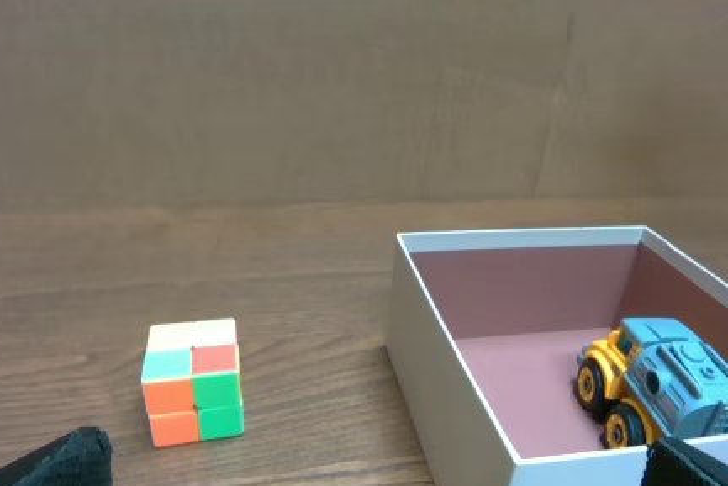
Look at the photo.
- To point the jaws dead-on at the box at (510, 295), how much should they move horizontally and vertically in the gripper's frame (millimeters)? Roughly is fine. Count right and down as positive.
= (95, 127)
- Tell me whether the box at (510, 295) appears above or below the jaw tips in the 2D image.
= above
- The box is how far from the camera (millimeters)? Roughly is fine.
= 403
